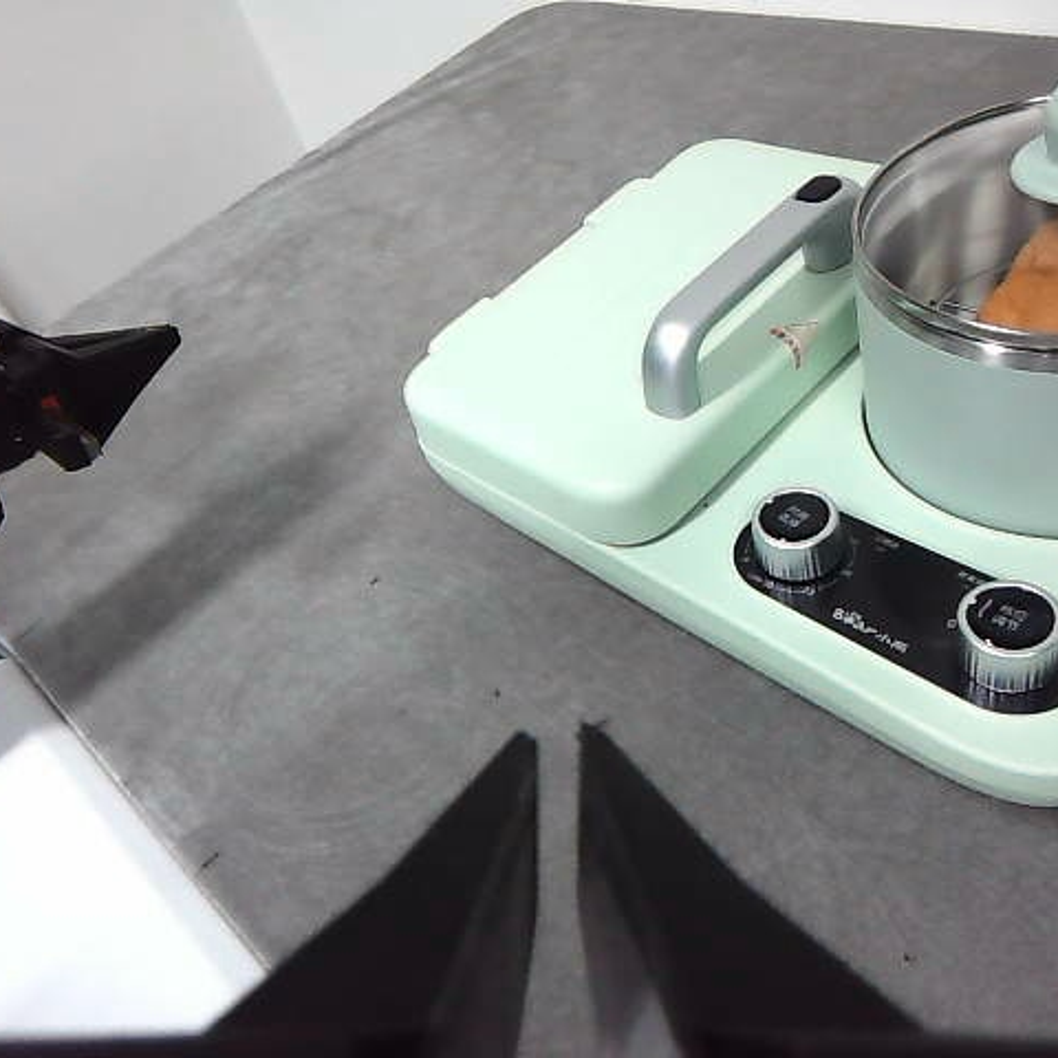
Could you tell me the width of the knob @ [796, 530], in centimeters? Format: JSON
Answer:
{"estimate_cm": 3.3}
